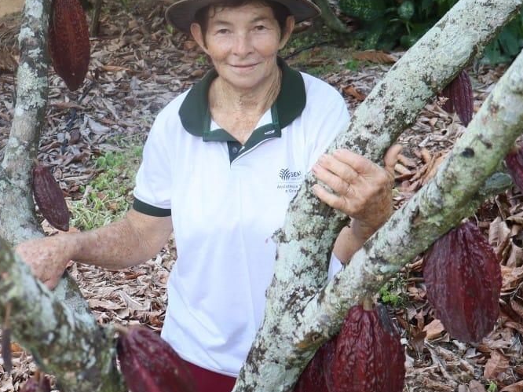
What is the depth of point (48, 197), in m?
1.73
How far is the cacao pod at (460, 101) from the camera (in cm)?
142.3
